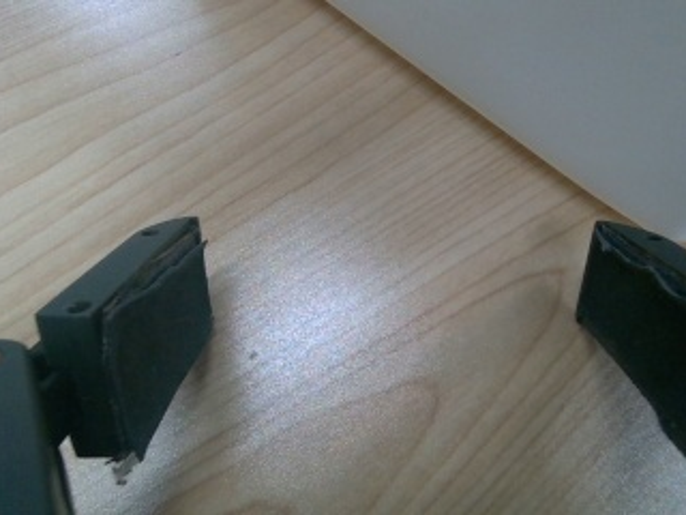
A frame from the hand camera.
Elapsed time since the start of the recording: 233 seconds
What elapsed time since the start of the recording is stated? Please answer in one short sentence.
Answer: The stated elapsed time is 233 seconds.
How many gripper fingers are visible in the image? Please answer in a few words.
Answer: Two gripper fingers.
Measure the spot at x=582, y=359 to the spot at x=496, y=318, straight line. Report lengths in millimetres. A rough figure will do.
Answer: Around 27 mm, point to point.
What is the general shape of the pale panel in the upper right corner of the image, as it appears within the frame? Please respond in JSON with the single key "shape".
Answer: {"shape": "triangular"}
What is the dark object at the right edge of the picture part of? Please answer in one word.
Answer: Gripper
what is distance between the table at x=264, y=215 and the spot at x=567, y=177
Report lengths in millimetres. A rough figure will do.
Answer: About 104 mm.
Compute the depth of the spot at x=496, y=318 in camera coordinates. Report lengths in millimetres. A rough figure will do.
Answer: Looks like 138 mm.
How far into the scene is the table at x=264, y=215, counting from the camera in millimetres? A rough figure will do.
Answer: 151 mm, roughly.
